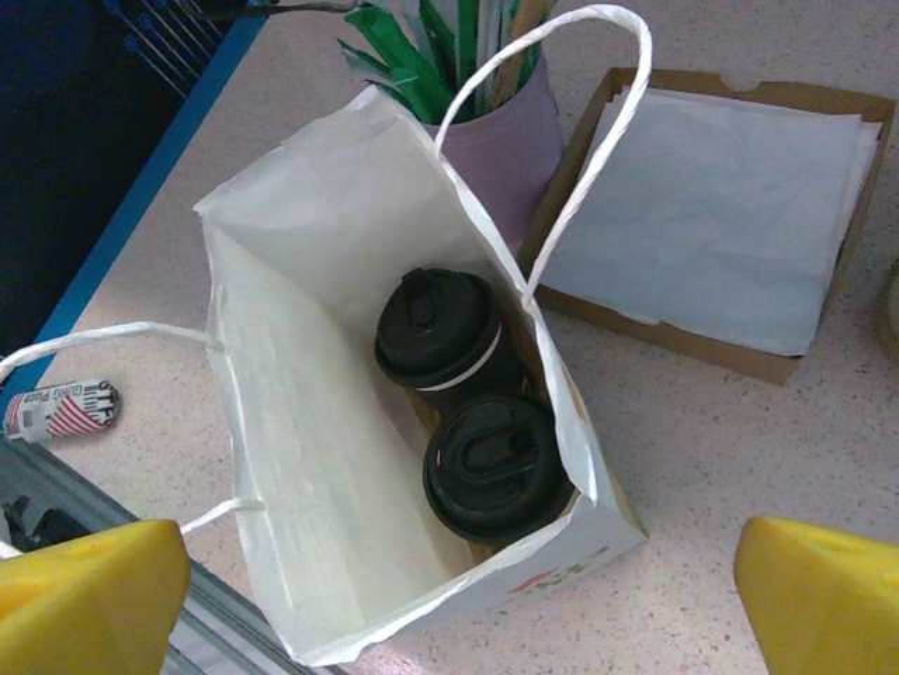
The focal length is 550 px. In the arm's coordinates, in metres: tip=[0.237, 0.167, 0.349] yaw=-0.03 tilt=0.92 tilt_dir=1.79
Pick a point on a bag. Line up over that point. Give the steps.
Bag: pixel (357, 203)
Spot straight below the gripper: (611, 576)
Gap right in the image ~ -0.100 m
Gap up in the image ~ 0.192 m
Image right, in the arm's axes = (cos(yaw), sin(yaw)) = (cos(-0.03), sin(-0.03)) = (1.000, -0.030)
Image up, in the arm's axes = (-sin(yaw), cos(yaw)) = (0.030, 1.000)
Move = gap right * image right + gap up * image up = -0.100 * (1.000, -0.030) + 0.192 * (0.030, 1.000) = (-0.094, 0.195) m
Goal = tip + move = (0.237, 0.167) + (-0.094, 0.195) = (0.143, 0.362) m
Distance to move = sqrt((-0.094)**2 + 0.195**2) = 0.216 m
Lined up before the move (within 0.02 m)? 0.216 >= 0.02, so no
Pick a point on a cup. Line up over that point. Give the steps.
Cup: pixel (444, 345)
Spot straight below the gripper: (611, 576)
Gap right in the image ~ -0.071 m
Gap up in the image ~ 0.127 m
Image right, in the arm's axes = (cos(yaw), sin(yaw)) = (cos(-0.03), sin(-0.03)) = (1.000, -0.030)
Image up, in the arm's axes = (-sin(yaw), cos(yaw)) = (0.030, 1.000)
Move = gap right * image right + gap up * image up = -0.071 * (1.000, -0.030) + 0.127 * (0.030, 1.000) = (-0.067, 0.129) m
Goal = tip + move = (0.237, 0.167) + (-0.067, 0.129) = (0.170, 0.296) m
Distance to move = sqrt((-0.067)**2 + 0.129**2) = 0.145 m
Lined up before the move (within 0.02 m)? 0.145 >= 0.02, so no
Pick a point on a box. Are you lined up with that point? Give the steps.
Box: pixel (773, 369)
Spot straight below the gripper: (611, 576)
Gap right in the image ~ 0.125 m
Gap up in the image ~ 0.128 m
Image right, in the arm's axes = (cos(yaw), sin(yaw)) = (cos(-0.03), sin(-0.03)) = (1.000, -0.030)
Image up, in the arm's axes = (-sin(yaw), cos(yaw)) = (0.030, 1.000)
Move = gap right * image right + gap up * image up = 0.125 * (1.000, -0.030) + 0.128 * (0.030, 1.000) = (0.129, 0.124) m
Goal = tip + move = (0.237, 0.167) + (0.129, 0.124) = (0.366, 0.291) m
Distance to move = sqrt(0.129**2 + 0.124**2) = 0.179 m
Lined up (within 0.02 m)? 0.179 >= 0.02, so no
